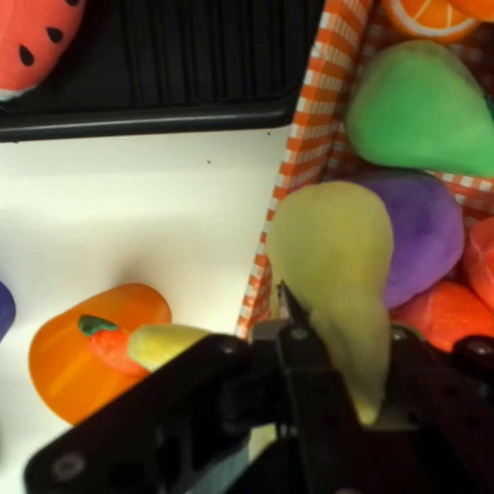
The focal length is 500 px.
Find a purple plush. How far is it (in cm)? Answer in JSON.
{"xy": [427, 233], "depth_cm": 23.9}
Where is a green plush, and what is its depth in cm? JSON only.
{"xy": [419, 110], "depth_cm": 22.3}
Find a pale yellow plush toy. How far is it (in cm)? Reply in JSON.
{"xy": [331, 240], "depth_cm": 14.6}
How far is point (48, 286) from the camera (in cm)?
37.1
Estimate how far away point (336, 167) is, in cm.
29.9
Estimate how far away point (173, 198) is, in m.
0.33
